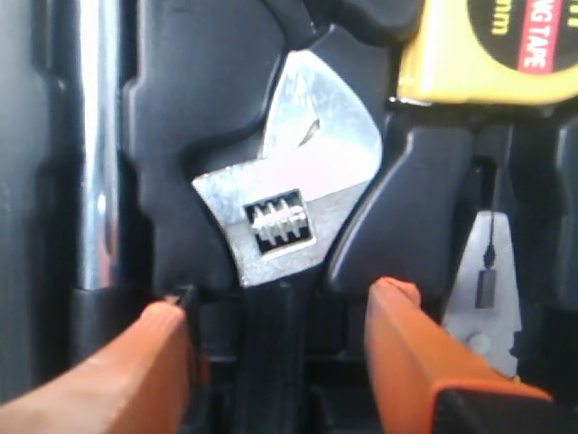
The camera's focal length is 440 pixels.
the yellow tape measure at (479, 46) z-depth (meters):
0.109
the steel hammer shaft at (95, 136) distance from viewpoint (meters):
0.108
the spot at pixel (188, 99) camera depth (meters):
0.110
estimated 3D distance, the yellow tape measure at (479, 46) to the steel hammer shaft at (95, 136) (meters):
0.096
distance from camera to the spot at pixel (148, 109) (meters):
0.109
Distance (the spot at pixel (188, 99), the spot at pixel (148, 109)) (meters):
0.010
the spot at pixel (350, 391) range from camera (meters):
0.126
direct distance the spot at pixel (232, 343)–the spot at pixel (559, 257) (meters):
0.093
